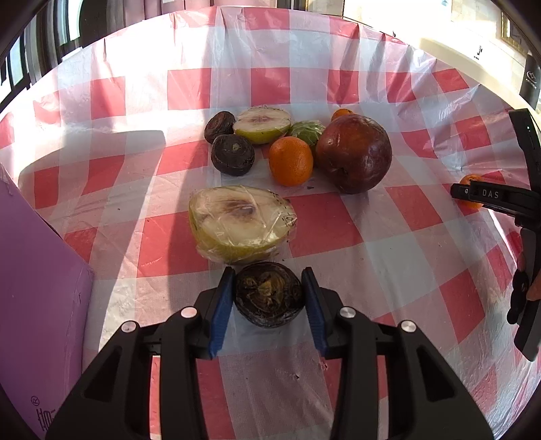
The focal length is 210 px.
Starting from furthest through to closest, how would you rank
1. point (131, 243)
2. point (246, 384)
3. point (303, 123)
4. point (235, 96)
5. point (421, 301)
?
point (235, 96), point (303, 123), point (131, 243), point (421, 301), point (246, 384)

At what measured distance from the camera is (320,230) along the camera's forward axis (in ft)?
0.502

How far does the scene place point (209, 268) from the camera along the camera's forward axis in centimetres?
13.2

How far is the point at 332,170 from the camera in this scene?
0.157 m

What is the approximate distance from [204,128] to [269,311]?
205 mm

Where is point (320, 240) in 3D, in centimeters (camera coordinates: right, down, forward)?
(3.6, 1.3, 14.7)

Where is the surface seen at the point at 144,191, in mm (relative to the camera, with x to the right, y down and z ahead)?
(-121, -31, 175)

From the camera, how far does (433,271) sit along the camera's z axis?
13.0cm

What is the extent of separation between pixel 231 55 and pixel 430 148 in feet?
1.057

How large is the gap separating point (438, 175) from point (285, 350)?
0.285m

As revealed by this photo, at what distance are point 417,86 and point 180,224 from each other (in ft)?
1.313

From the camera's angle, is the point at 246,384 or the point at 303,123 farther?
the point at 303,123

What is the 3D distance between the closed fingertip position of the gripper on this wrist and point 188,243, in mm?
63

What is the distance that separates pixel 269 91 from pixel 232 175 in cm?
14.4

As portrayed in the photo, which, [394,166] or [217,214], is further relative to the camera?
[394,166]

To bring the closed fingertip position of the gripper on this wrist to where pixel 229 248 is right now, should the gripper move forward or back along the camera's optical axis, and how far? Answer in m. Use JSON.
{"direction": "back", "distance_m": 0.029}

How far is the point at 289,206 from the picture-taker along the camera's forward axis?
0.127 m

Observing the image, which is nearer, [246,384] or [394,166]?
[246,384]

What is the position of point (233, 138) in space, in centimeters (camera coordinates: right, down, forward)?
(-3.4, -7.8, 18.0)

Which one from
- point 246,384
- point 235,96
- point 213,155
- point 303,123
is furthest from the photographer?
point 235,96

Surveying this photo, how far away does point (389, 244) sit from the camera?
147 millimetres

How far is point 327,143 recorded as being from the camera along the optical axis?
0.152 meters

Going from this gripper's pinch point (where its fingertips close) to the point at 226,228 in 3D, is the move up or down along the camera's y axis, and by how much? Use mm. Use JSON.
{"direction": "up", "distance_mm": 32}

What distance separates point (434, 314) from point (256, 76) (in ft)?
1.014

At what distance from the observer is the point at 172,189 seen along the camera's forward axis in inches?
6.93

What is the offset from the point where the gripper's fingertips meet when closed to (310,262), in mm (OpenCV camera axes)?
(28, -9, 6)

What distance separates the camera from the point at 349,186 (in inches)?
6.27
